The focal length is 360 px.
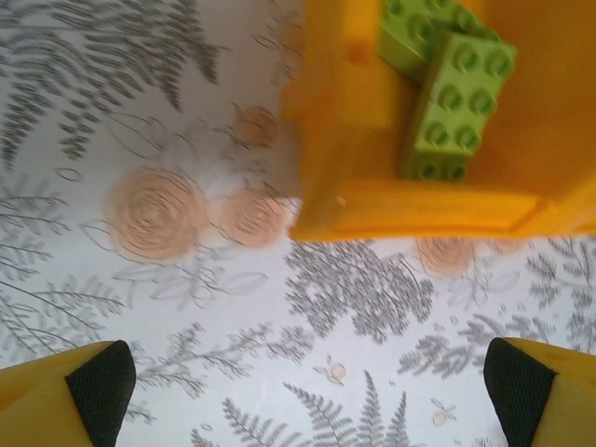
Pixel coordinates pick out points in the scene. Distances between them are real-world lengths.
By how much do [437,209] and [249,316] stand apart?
96 mm

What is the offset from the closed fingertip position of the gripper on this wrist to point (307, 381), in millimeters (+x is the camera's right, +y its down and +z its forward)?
(2, 44, 87)

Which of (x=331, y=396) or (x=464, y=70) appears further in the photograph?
(x=331, y=396)

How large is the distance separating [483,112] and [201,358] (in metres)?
0.17

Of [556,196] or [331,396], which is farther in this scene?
[331,396]

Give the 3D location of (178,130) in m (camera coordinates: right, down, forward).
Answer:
(-0.052, -0.039, 0.153)

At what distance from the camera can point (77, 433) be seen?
0.07m

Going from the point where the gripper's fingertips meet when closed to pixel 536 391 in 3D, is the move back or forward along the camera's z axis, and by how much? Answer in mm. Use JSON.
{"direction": "back", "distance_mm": 20}

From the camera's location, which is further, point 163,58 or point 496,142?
point 496,142

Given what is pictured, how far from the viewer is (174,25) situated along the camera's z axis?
0.15m

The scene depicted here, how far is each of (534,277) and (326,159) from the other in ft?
0.60

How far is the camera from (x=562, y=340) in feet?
0.75

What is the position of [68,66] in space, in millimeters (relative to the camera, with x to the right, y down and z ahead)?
(-91, -61, 140)

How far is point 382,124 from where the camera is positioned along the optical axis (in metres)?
0.18

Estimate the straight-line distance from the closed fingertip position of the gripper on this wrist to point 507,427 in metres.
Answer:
0.05

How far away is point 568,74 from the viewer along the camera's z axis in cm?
14.7

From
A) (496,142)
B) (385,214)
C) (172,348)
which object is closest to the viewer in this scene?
(385,214)

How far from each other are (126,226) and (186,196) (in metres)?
0.03

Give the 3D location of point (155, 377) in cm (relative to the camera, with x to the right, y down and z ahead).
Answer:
(-6.5, 6.8, 16.0)

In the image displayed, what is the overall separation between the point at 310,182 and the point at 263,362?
101mm

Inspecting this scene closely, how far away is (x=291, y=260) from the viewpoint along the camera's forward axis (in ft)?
0.57

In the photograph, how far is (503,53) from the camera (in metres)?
0.15

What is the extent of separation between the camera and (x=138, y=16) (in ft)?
0.47

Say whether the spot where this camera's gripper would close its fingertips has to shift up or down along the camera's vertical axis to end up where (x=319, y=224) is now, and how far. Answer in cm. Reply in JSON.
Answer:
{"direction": "up", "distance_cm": 3.4}

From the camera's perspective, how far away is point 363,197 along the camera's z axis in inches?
5.12

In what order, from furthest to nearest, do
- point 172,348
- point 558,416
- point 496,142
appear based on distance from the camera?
point 496,142
point 172,348
point 558,416

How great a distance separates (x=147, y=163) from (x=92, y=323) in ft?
0.23
